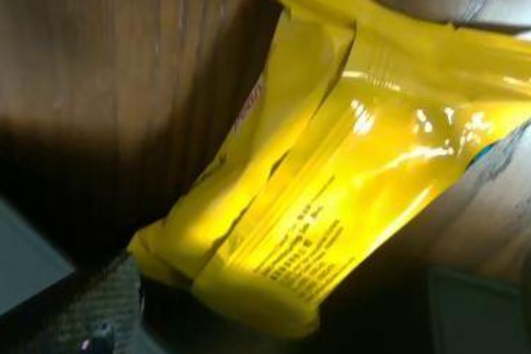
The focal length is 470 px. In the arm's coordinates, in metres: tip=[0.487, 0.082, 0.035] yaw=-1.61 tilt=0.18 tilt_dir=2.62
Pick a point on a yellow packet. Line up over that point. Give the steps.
Yellow packet: pixel (440, 86)
Where the gripper would land: (330, 217)
Error right in the image ≈ 0.022 m
Error up in the image ≈ 0.034 m
Image right, in the arm's axes = (cos(yaw), sin(yaw)) = (cos(-1.61), sin(-1.61)) = (-0.039, -0.999)
Image up, in the arm's axes = (-sin(yaw), cos(yaw)) = (0.999, -0.039)
Move = error right × image right + error up × image up = 0.022 × (-0.039, -0.999) + 0.034 × (0.999, -0.039) = (0.033, -0.023) m
New position = tip + move = (0.487, 0.082) + (0.033, -0.023) = (0.520, 0.059) m
Distance to move = √(0.033² + (-0.023)²) = 0.040 m
Already lined up (within 0.02 m)? 0.040 ≥ 0.02, so no
